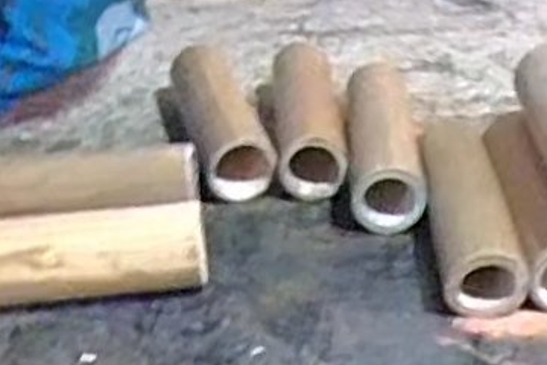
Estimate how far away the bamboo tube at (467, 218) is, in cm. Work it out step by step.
Opposite edges: (454, 120), (491, 317)
Real size ≈ 13.9 cm
Size in the image = √((491 − 454)² + (317 − 120)²) = 200 px
Focal length ≈ 920 px
Distance = focal length × real size / size in the image = 920 × 13.9 / 200 = 63.9 cm
